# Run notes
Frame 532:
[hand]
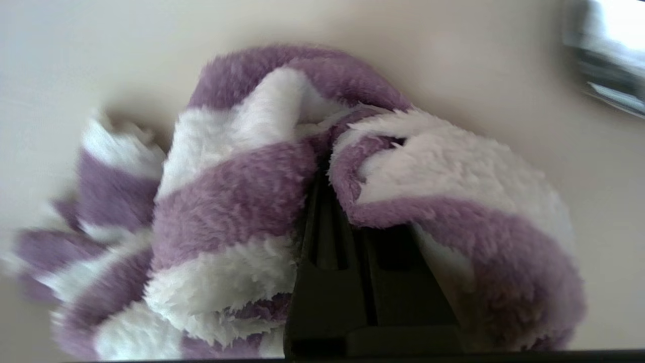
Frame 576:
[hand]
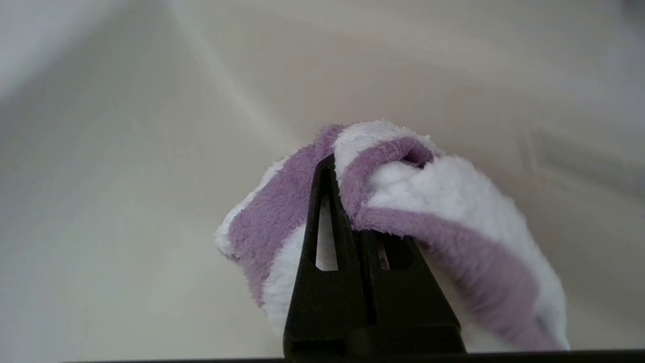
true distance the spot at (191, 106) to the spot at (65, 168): 9.3 cm
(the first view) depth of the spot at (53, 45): 13.2 cm
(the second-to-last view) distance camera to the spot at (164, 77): 13.4 cm
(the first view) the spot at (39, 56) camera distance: 13.4 cm
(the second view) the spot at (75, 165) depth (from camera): 21.4 cm
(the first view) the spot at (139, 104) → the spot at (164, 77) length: 1.9 cm
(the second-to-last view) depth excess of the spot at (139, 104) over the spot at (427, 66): 2.9 cm
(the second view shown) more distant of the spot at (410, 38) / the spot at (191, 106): the spot at (191, 106)
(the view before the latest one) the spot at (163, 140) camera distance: 14.8 cm
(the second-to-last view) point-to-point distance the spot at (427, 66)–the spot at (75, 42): 14.0 cm
